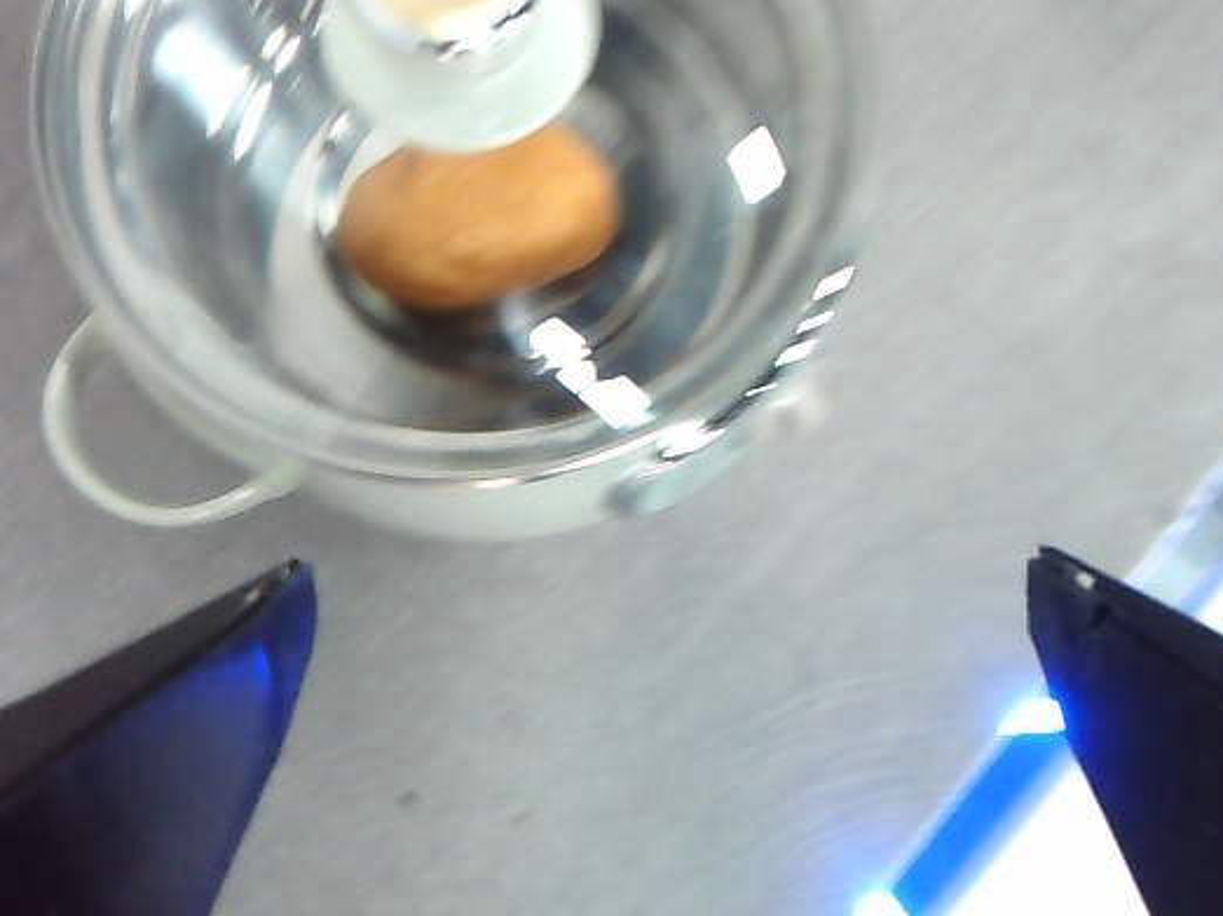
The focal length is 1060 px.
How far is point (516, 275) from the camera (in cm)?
36.7
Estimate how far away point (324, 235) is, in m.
0.394
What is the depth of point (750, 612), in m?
0.427
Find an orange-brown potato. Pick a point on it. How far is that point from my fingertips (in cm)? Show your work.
Where the fingertips would meet: at (672, 588), depth: about 13.3 cm
Orange-brown potato: at (474, 221), depth: about 34.8 cm
Ahead = object depth - fingertip depth = 34.8 - 13.3 = 21.5 cm
Right of the fingertips: about -6.5 cm
Down from the fingertips: about -7.7 cm
Total distance = sqrt(ahead^2 + right^2 + down^2) = sqrt(21.5^2 + (-6.5)^2 + (-7.7)^2) = 23.7 cm
